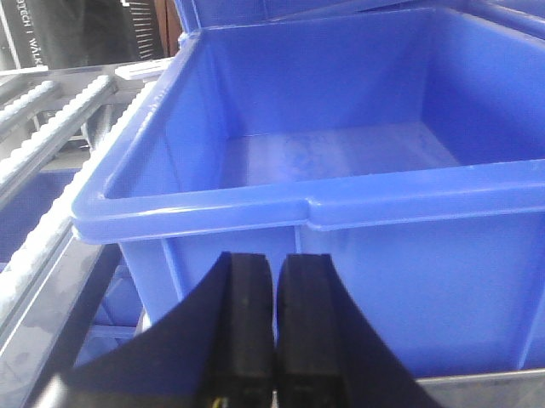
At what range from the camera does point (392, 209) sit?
204 mm

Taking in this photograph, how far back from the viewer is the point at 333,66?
614 mm

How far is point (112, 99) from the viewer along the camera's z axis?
1085 millimetres

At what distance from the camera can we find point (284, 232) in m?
0.221

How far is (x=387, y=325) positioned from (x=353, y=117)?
0.441m

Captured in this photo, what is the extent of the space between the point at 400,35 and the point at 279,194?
48.0 centimetres

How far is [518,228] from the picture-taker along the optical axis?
220 millimetres

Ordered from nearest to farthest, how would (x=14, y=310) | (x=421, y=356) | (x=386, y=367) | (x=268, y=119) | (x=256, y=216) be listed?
(x=386, y=367)
(x=256, y=216)
(x=421, y=356)
(x=14, y=310)
(x=268, y=119)

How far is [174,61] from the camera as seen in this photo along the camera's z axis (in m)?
0.440

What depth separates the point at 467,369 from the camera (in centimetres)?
28.1

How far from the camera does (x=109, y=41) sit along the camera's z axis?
1.380m

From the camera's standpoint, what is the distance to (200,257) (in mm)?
232

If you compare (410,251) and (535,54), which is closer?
(410,251)

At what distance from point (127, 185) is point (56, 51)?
4.281ft

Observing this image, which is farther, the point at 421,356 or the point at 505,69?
the point at 505,69

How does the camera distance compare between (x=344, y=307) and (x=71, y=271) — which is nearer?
(x=344, y=307)

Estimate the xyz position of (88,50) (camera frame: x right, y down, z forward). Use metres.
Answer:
(-0.550, -0.429, 1.349)

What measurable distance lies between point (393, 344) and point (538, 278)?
9.2cm

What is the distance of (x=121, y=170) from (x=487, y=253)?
0.207 meters

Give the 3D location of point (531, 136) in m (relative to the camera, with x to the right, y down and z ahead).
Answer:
(0.244, -0.044, 0.382)

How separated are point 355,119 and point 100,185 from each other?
19.60 inches

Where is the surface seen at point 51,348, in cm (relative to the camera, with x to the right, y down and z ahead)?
(-16.0, 12.5, 32.4)

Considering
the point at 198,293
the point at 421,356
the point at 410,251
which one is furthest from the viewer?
the point at 421,356
